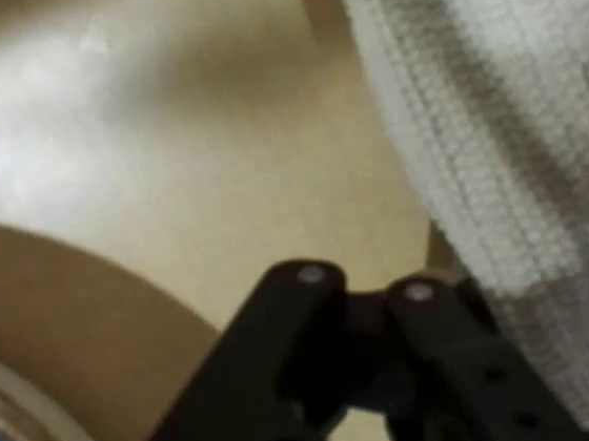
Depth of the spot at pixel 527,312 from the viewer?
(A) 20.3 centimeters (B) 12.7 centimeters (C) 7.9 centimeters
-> B
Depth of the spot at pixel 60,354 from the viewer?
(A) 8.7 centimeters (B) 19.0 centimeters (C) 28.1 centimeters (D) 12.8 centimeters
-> B
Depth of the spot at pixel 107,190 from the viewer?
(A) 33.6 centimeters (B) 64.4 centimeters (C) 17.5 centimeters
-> C
